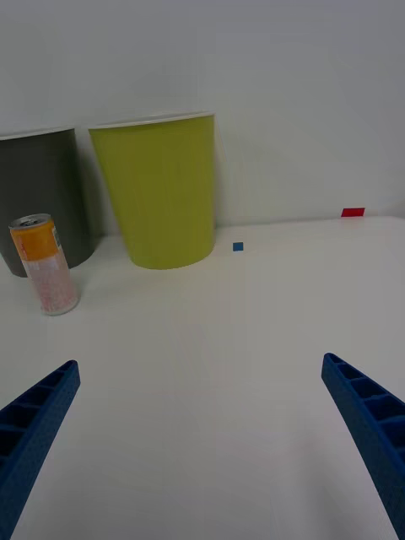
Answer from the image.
**Does the camera see the table at column 252, row 353 from a shorter distance than the gray bin at column 43, row 194?**
Yes

**The surface at column 179, row 315 further away than the surface at column 17, row 130?**
No

**What's the camera's distance to the surface at column 293, row 138? Tell me briefly.**
About 60.3 cm.

**Along the viewing direction, how far away is the can at column 45, row 263? Tell me briefly.**
Roughly 42.5 cm from the viewpoint.

**what is distance of the green bin at column 160, row 191 to the camera
Tell me briefly.**
Maybe 48.0 cm.

